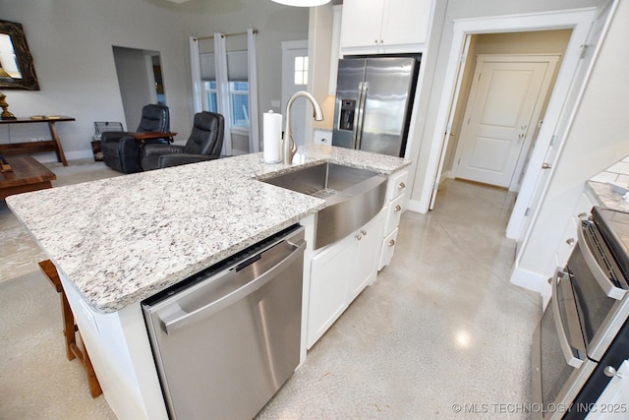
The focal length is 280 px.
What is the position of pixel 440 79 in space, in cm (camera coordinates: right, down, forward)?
(138, -143, 304)

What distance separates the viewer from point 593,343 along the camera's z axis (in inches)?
37.1

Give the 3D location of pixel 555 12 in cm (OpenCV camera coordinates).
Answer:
(209, -172, 241)

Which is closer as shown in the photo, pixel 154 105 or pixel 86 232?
pixel 86 232

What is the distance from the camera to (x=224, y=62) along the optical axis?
5641 mm

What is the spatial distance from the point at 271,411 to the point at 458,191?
4.25 meters

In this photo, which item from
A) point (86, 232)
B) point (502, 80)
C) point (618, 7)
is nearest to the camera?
point (86, 232)

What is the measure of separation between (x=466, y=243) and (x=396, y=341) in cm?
166

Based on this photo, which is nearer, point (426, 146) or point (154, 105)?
point (426, 146)

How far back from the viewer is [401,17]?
106 inches

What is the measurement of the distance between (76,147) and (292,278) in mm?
6234

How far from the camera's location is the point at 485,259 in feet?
8.43

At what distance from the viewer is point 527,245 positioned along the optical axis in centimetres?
209

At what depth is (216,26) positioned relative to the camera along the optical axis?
5723mm

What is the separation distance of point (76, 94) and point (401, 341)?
664cm

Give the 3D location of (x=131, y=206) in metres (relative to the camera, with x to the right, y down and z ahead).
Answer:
(-0.67, -0.01, 1.01)

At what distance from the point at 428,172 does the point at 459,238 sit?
0.89 m

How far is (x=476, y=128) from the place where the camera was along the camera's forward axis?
4723mm

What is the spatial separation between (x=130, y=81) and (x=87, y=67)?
1.90 meters

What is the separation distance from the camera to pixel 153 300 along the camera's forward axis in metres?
0.67

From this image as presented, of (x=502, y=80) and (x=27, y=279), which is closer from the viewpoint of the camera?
(x=27, y=279)

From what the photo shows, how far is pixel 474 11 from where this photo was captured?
274 centimetres

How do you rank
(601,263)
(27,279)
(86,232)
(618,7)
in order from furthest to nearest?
(27,279) > (618,7) > (601,263) > (86,232)
